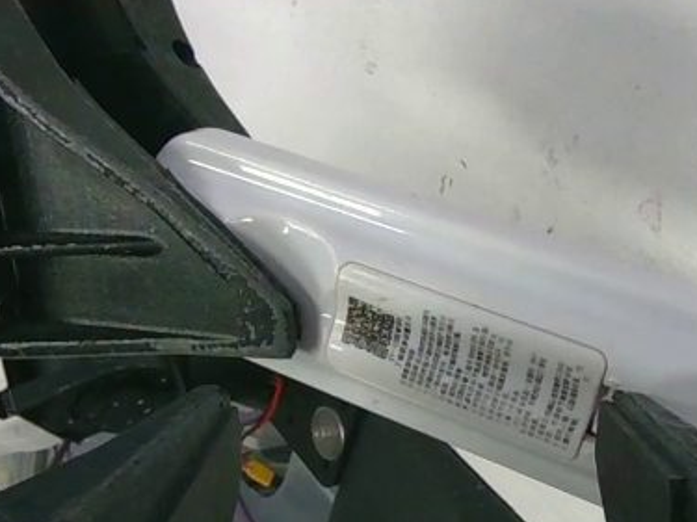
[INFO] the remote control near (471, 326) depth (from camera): 15.1 cm
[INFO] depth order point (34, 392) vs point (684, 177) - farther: point (34, 392)
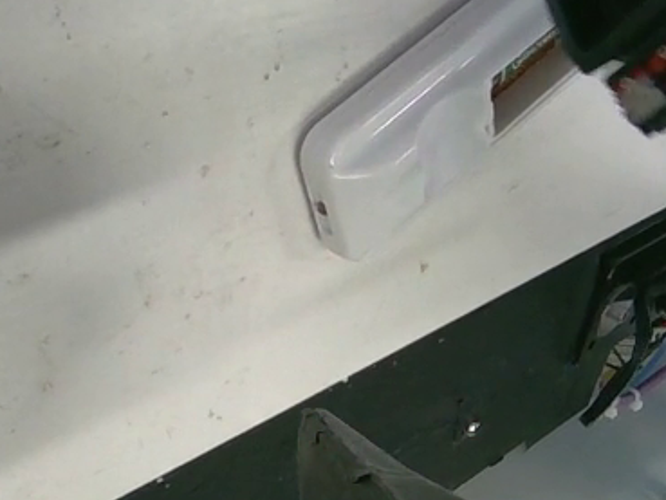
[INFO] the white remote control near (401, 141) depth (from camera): 23.2 cm
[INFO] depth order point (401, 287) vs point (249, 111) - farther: point (401, 287)
